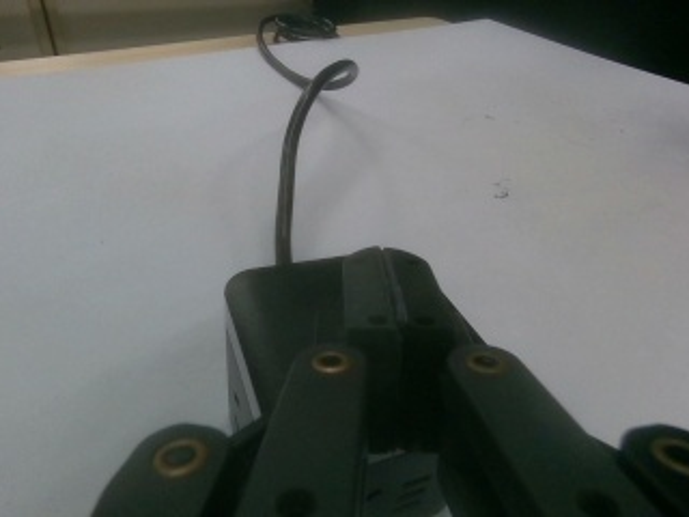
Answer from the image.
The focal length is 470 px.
box visible? True or false? True
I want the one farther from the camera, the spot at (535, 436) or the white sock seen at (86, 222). No white sock in view
Give me the range from the camera to the spot at (461, 362). [meters] About 0.07 metres
Please compare the spot at (584, 179) and the spot at (578, 300) and say which is nearer to the camera. The spot at (578, 300)
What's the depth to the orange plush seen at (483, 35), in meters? Not visible
